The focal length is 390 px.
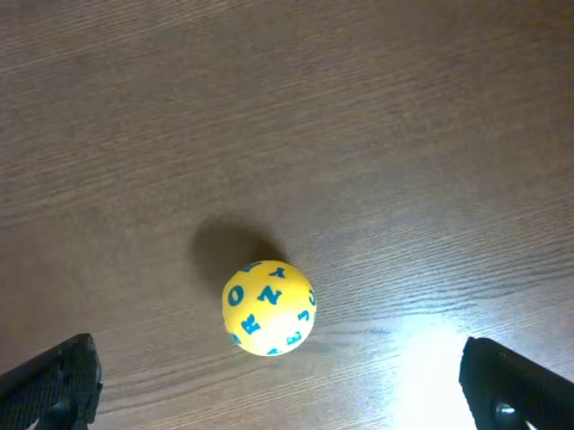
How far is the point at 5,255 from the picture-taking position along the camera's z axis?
290 mm

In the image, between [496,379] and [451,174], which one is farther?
[451,174]

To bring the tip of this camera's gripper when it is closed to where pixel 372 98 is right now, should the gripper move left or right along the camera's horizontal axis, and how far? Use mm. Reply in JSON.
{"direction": "right", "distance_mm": 66}

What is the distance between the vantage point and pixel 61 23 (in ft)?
0.896

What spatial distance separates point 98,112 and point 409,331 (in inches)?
11.74

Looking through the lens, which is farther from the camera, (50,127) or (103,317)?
(103,317)

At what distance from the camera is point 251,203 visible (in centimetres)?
29.9

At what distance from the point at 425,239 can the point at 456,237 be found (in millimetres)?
26

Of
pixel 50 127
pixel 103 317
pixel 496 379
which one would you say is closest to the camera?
pixel 496 379

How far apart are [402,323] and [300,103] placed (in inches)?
7.70

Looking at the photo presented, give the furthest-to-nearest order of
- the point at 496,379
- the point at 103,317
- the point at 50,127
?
the point at 103,317 → the point at 50,127 → the point at 496,379

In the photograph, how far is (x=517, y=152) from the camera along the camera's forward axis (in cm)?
31.0

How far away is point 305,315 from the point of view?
0.255 metres

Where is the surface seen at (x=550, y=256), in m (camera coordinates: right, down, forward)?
(0.221, 0.035, 0.324)

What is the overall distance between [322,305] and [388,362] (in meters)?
0.076

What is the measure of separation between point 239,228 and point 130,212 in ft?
0.273

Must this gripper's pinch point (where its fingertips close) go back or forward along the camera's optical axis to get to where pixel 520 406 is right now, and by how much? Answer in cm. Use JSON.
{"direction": "back", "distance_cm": 2.0}

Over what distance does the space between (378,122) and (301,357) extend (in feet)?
0.651

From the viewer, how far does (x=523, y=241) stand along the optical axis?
1.051ft

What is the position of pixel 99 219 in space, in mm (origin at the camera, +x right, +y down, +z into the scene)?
(-142, 3, 292)

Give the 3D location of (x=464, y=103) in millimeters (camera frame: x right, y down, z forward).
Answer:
(139, -87, 302)

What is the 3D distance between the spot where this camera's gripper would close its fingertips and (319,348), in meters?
0.237

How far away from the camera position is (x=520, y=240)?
1.050ft

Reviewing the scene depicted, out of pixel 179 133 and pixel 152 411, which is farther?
pixel 152 411

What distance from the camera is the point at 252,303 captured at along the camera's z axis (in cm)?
24.6

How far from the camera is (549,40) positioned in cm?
30.1

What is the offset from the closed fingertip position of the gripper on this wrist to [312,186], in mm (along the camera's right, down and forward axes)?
(21, -56, 206)
